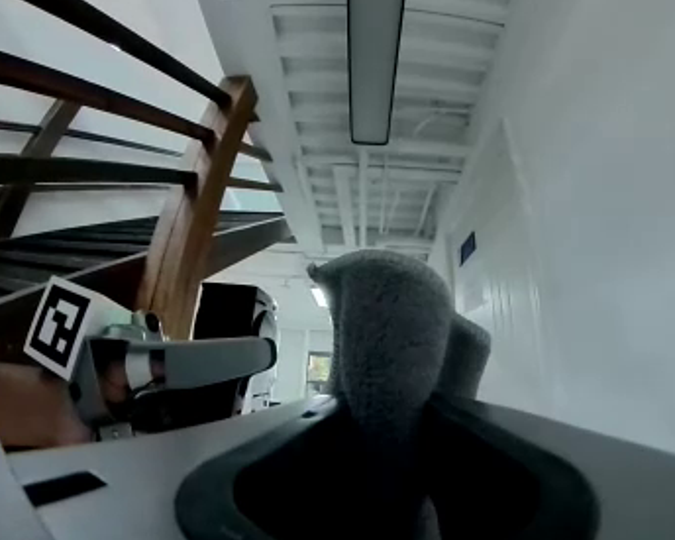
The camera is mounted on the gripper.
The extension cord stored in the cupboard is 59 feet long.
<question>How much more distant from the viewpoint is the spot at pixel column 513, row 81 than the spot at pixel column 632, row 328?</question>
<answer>Approx. 54.1 cm.</answer>
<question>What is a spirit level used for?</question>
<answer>A spirit level is used to check whether a surface is perfectly horizontal or vertical.</answer>
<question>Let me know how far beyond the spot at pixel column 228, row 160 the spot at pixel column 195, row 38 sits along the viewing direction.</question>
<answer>Approx. 28.5 cm.</answer>
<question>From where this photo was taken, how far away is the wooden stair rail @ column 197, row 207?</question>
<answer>Approx. 104.6 cm.</answer>
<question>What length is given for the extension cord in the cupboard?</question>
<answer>The extension cord is 59 feet long.</answer>
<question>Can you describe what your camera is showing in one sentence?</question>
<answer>A fuzzy grey object stands up in front of the gripper in a white indoor space, with wooden stairs and another gripper-like device bearing a square black-and-white marker on the left.</answer>
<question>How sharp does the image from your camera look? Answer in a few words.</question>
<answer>Somewhat soft and blurry</answer>
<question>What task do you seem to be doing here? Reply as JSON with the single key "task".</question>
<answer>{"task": "handling a soft, fuzzy grey object with a gripper"}</answer>
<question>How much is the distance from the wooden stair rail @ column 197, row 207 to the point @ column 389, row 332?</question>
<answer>Approx. 111.8 cm.</answer>
